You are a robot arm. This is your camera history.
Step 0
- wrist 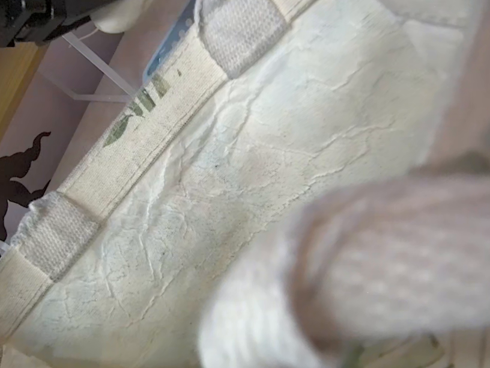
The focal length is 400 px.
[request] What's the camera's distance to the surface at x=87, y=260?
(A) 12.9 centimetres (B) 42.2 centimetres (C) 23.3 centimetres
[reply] C
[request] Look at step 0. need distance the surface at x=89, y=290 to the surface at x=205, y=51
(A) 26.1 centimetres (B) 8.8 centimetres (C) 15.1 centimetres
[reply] C
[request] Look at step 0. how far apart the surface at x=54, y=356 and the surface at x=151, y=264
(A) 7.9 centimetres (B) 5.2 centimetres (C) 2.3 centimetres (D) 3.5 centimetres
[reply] A
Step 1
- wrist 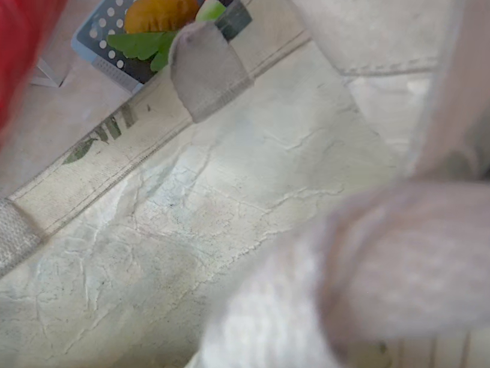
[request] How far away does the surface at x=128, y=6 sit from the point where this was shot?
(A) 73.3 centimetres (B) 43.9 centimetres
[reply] B
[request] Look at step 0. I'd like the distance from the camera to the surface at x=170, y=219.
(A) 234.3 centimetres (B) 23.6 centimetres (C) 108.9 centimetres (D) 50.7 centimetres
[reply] B
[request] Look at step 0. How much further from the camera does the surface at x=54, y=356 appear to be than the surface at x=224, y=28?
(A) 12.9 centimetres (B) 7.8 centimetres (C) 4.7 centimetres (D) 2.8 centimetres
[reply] C
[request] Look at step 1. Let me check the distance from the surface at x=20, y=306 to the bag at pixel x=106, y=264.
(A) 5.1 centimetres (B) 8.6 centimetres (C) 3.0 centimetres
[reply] A
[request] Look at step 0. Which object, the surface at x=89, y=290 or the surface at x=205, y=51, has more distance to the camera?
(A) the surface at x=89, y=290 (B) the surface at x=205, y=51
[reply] A
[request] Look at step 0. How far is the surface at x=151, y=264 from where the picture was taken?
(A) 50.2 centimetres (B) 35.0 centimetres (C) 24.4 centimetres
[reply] C
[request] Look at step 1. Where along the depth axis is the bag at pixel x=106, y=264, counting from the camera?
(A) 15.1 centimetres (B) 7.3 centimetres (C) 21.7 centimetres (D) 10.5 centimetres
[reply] C
